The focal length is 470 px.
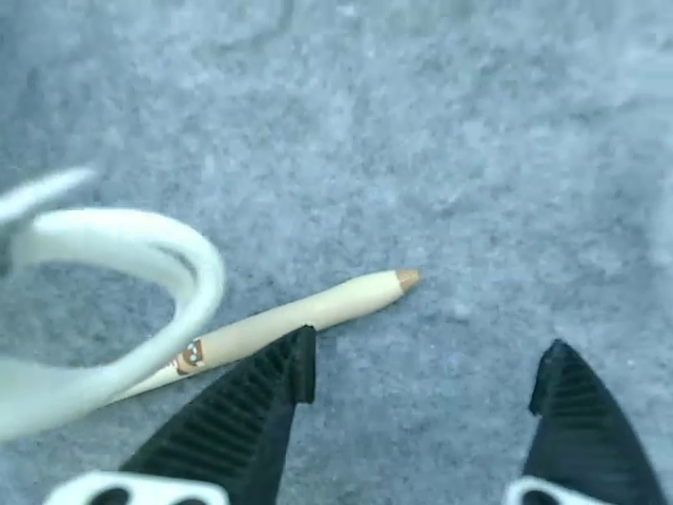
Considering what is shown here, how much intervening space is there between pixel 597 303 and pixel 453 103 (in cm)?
6.7

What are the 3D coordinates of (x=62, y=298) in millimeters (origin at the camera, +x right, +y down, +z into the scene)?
(-90, 14, 150)

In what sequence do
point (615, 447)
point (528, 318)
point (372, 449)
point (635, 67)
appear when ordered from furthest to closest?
point (372, 449)
point (528, 318)
point (635, 67)
point (615, 447)

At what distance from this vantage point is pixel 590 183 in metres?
0.120

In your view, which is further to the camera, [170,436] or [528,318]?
[528,318]

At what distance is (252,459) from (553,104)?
0.103m

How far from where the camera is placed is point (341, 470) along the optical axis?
0.523 ft

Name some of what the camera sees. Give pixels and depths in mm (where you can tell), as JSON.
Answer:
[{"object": "white curved band", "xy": [158, 263]}, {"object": "pencil", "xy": [305, 309], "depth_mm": 138}]

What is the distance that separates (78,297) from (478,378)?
12.6 cm

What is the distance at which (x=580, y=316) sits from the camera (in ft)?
0.432

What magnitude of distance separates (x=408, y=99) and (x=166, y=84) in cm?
6.3

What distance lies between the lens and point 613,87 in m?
0.113

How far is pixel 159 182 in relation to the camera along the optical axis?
13.3 cm

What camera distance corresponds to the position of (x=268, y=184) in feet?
0.426

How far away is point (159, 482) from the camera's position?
0.076 metres

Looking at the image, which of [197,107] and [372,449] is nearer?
[197,107]

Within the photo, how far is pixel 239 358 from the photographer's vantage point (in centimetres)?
14.8

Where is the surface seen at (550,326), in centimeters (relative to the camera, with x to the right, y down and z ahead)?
(5.7, 2.1, 13.4)
